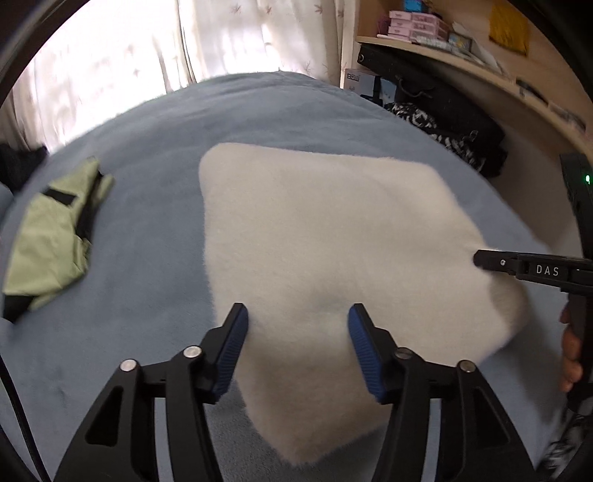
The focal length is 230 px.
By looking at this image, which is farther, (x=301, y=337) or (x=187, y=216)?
(x=187, y=216)

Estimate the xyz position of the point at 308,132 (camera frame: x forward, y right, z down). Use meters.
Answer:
(0.424, 0.029, -0.243)

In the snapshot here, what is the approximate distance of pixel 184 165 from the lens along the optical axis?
356 mm

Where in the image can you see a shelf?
[463,56]

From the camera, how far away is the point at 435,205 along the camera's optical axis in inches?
8.27

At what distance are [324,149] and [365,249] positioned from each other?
0.286m

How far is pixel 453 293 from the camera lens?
0.148 m

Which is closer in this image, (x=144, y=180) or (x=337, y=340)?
(x=337, y=340)

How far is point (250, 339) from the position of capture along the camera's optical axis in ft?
0.388

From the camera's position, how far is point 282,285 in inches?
5.32

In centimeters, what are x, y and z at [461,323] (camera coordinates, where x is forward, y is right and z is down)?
(13.2, 12.6, 5.5)

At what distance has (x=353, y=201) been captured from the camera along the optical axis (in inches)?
7.54

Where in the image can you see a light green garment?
[56,238]

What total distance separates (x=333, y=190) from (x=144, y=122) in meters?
0.699

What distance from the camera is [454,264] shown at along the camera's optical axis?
0.548 feet

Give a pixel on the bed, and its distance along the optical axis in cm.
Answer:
(147, 229), 26.3 cm

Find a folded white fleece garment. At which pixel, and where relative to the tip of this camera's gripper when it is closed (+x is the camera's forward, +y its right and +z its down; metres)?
[333,238], offset (0.030, 0.028, -0.044)

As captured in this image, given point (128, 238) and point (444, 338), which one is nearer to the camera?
point (444, 338)

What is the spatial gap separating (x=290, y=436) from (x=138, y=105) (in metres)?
1.219

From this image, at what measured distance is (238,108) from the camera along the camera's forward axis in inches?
20.45

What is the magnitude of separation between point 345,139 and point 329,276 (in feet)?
1.228
